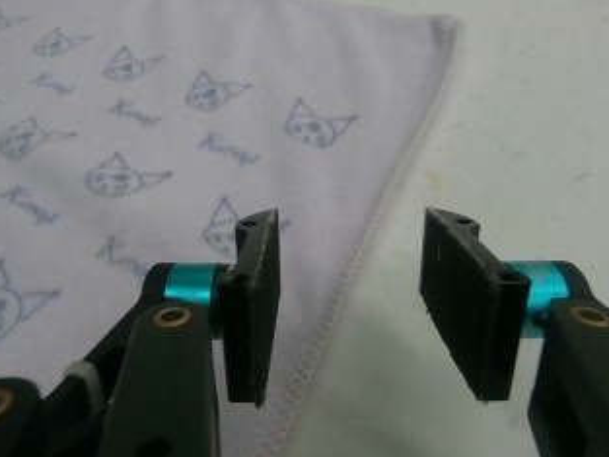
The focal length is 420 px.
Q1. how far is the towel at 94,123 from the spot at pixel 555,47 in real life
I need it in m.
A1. Roughly 0.220 m

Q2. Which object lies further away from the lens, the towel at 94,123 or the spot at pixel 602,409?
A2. The towel at 94,123

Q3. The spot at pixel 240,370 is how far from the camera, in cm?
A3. Roughly 7.5 cm

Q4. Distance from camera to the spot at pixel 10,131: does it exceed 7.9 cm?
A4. Yes

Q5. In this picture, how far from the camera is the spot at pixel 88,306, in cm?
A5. Roughly 13.5 cm

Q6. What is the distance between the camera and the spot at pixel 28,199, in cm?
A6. Roughly 16.3 cm

